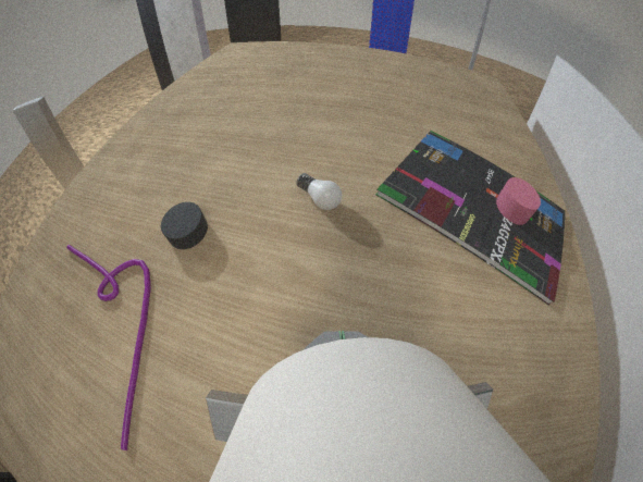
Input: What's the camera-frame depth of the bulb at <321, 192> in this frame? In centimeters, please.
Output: 26.1 centimeters.
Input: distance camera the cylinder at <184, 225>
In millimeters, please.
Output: 247 millimeters.
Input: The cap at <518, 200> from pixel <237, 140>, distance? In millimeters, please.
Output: 363 millimeters.
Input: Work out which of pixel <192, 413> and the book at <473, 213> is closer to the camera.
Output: Pixel <192, 413>.
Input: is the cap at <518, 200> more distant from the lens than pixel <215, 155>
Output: No.
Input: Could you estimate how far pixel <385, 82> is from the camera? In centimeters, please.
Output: 46.0 centimeters.
